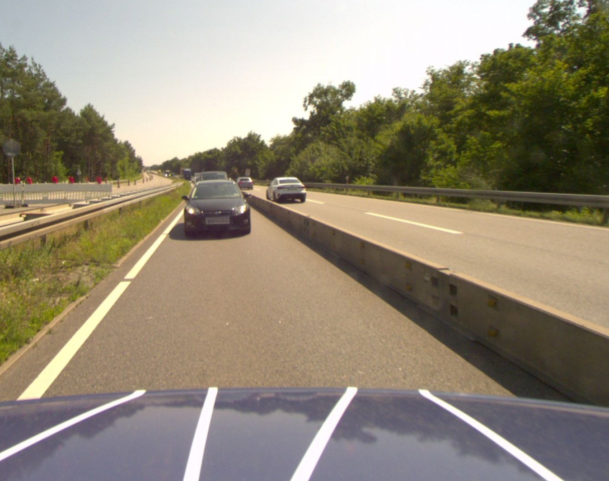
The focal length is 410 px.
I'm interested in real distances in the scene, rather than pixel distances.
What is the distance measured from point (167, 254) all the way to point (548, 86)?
19693mm

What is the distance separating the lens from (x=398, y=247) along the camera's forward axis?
32.6 ft

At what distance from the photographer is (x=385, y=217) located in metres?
16.1

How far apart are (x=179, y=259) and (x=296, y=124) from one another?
228ft

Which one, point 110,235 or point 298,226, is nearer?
point 110,235

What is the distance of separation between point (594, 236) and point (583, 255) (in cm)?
301

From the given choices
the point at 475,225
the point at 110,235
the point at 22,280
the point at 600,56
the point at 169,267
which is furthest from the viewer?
the point at 600,56

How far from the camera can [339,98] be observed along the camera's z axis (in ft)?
246

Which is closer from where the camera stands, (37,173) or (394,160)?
(394,160)

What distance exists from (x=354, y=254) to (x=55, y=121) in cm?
5273

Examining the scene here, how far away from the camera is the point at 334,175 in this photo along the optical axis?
4363 centimetres

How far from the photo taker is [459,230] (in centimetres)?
1280

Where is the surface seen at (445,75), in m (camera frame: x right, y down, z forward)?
(15.76, -19.38, 50.66)

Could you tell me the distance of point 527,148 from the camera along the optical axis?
2399cm

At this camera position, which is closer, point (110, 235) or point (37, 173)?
point (110, 235)

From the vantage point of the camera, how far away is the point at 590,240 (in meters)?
11.4

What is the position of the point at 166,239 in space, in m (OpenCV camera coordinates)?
(-3.82, 0.01, 10.78)

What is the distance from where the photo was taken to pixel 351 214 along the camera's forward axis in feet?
56.8

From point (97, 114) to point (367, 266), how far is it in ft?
247

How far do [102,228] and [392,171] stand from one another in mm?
24976

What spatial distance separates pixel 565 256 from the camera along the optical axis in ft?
30.1

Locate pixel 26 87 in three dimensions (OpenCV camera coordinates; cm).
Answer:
(-3058, -1650, 3821)

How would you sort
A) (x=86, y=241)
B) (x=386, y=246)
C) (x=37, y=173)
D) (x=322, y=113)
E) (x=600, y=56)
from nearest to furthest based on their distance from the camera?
(x=86, y=241) → (x=386, y=246) → (x=600, y=56) → (x=37, y=173) → (x=322, y=113)
